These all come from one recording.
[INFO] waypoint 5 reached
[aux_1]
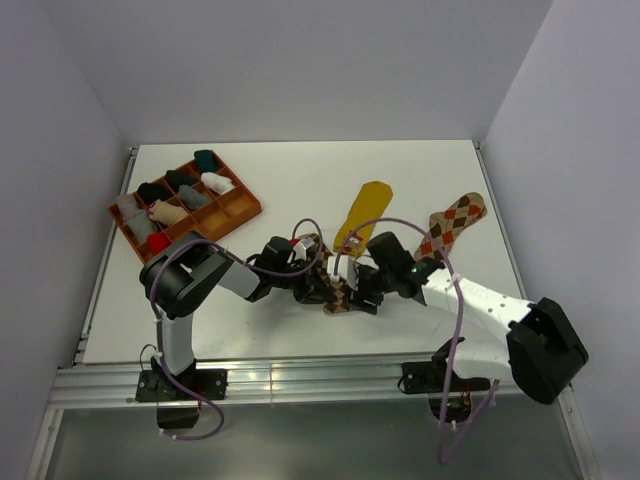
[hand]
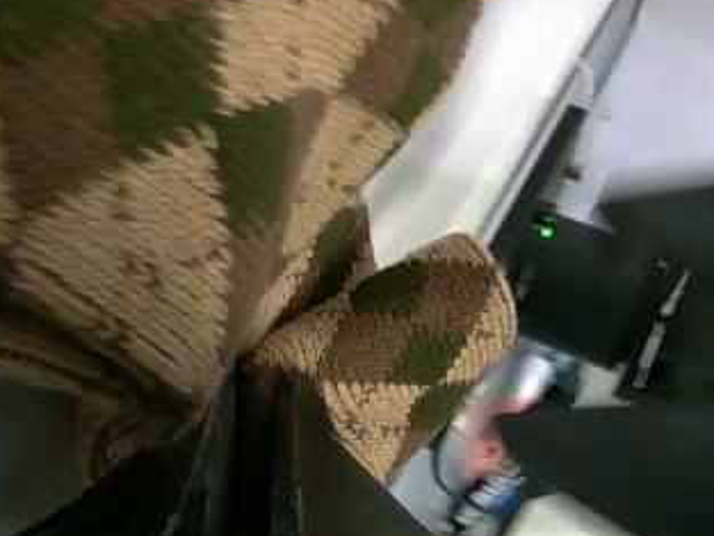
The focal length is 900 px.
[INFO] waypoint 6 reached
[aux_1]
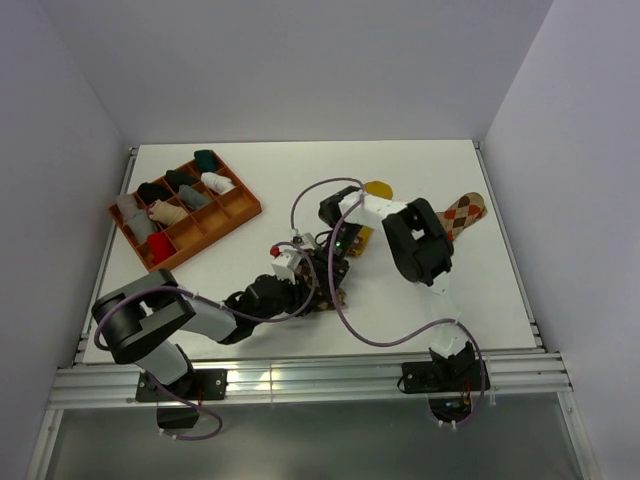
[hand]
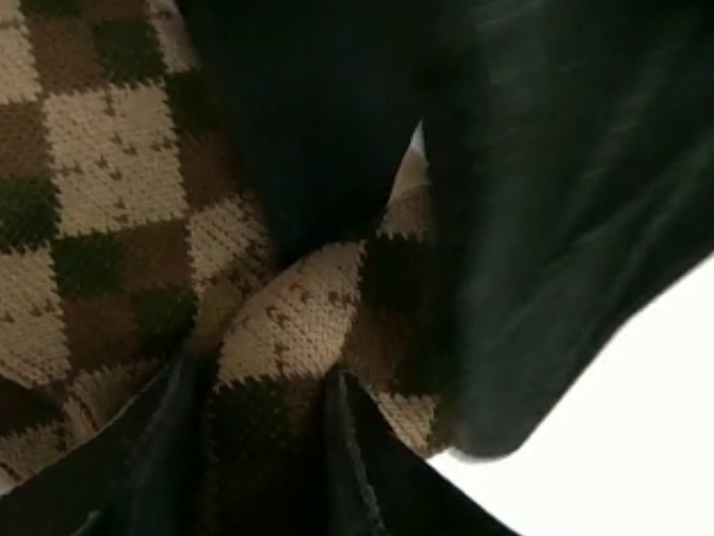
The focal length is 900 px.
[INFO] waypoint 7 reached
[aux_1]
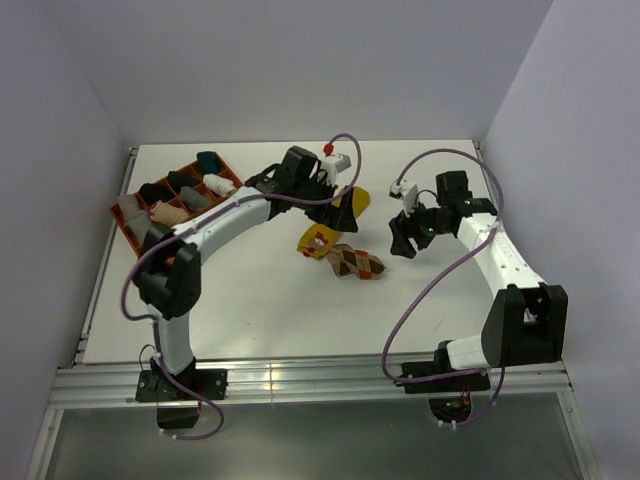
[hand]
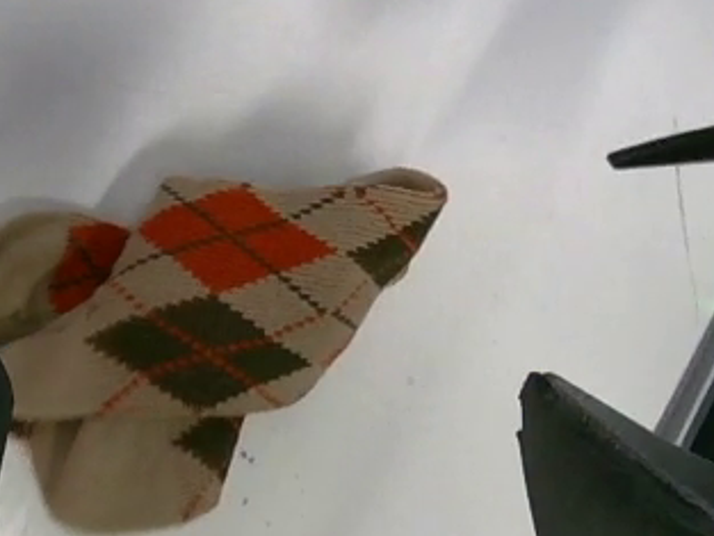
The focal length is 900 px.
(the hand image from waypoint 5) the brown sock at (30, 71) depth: 2.8 inches
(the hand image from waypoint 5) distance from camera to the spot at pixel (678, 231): 5.7 inches
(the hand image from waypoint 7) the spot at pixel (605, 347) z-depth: 16.4 inches
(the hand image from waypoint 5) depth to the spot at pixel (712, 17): 24.4 inches
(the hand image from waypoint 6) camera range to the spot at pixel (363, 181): 6.4 inches
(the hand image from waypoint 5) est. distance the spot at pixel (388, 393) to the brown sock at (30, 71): 3.9 inches
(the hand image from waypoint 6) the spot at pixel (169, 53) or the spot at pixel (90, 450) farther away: The spot at pixel (169, 53)
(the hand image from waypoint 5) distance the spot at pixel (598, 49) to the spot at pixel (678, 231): 15.9 inches
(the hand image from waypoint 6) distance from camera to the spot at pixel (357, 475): 3.8 inches
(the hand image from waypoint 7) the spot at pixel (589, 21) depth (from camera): 15.8 inches
